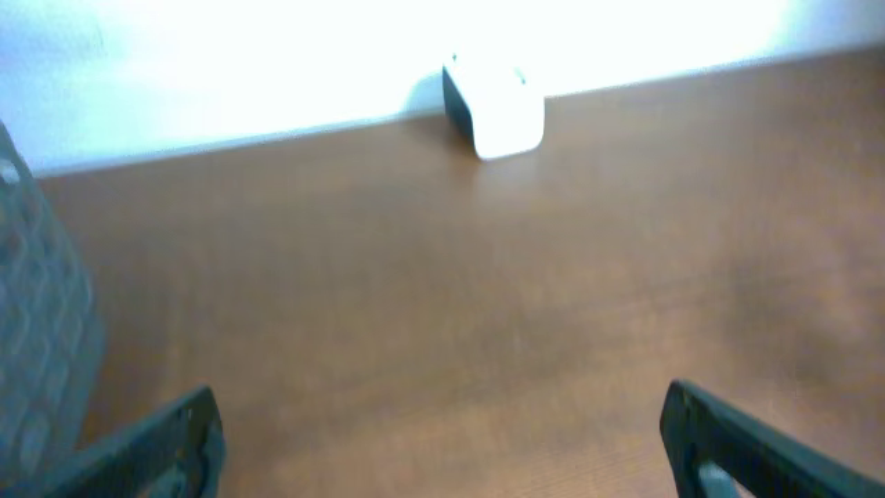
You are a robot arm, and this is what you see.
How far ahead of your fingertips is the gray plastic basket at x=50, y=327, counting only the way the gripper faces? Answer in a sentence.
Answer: Counting only the direction the gripper points, the gray plastic basket at x=50, y=327 is ahead of the jaw tips by 0.145 metres.
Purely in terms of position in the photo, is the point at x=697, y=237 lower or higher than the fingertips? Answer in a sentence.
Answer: In the photo, the point at x=697, y=237 appears higher than the fingertips.
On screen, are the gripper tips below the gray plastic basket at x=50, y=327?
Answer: Yes.
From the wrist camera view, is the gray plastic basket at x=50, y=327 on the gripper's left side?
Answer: yes
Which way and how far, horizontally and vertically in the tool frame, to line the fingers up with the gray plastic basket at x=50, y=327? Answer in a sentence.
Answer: Aligning the claw with the gray plastic basket at x=50, y=327 in gripper coordinates takes 0.233 metres left and 0.085 metres down.
